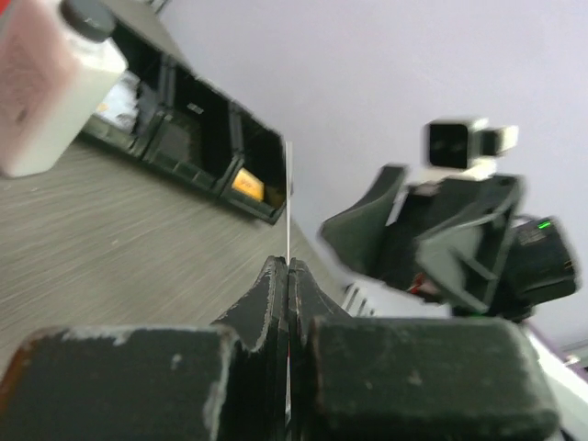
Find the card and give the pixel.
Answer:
[288, 197]

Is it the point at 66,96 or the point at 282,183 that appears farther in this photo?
the point at 282,183

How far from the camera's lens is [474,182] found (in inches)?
10.38

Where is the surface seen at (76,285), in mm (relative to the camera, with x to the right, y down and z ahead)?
(-206, 59, 338)

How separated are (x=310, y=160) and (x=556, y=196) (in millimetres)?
426

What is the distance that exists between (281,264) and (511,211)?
0.627ft

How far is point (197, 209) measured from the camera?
51.8 cm

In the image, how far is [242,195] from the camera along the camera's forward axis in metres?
0.546

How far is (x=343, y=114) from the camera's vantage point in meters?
0.668

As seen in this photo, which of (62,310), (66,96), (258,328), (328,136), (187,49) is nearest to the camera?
(258,328)

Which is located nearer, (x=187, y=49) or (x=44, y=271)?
(x=44, y=271)

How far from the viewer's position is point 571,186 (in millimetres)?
577

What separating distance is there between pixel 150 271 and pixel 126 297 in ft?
0.144

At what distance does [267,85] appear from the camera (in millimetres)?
705

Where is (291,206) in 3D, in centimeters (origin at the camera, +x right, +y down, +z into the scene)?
(-0.7, -3.4, 75.5)

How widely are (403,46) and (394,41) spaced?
1.7 cm

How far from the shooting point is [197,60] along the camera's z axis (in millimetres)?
746

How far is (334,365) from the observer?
3.2 centimetres
